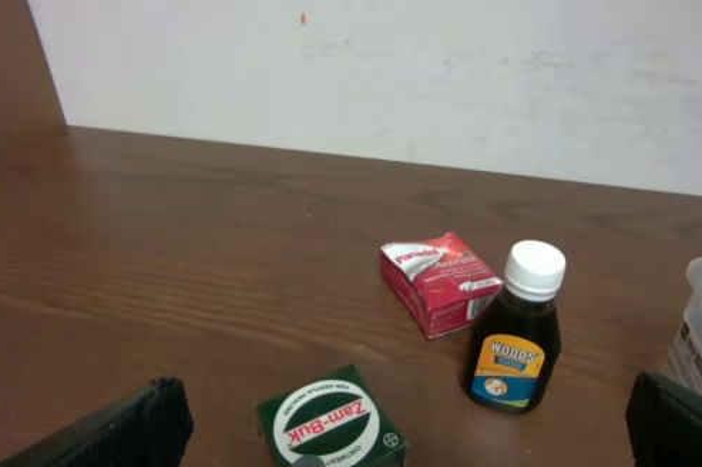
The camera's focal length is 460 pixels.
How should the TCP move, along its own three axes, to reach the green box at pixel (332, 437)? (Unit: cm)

3.4cm left, 12.8cm down, 9.8cm forward

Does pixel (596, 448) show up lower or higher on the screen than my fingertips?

lower

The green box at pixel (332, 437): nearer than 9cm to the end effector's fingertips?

no

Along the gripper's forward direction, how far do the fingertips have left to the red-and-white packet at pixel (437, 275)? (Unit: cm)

23.1cm

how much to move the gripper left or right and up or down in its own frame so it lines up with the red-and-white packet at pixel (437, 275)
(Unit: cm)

3.0cm right, 11.0cm down

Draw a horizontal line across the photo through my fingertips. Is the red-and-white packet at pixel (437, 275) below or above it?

above

